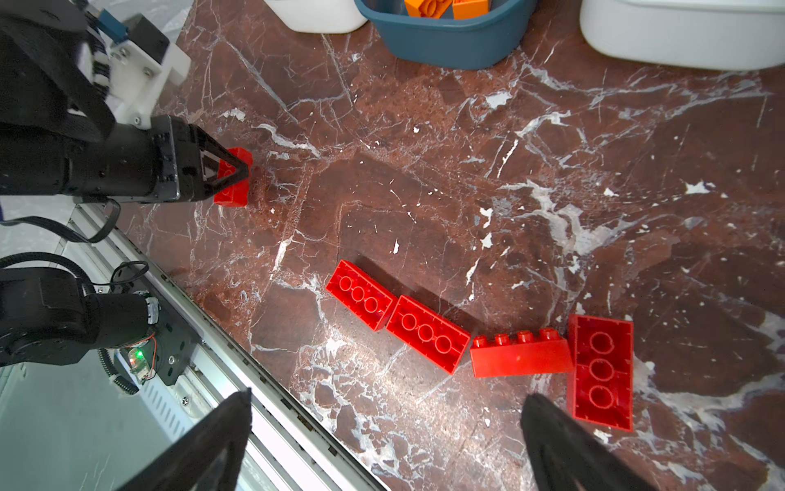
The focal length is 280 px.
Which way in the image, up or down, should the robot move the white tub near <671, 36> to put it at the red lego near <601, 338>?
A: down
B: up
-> A
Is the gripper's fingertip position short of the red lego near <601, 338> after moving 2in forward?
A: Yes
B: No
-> A
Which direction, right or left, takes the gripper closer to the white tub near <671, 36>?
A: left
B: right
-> B
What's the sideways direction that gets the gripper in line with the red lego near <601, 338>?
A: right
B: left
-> A
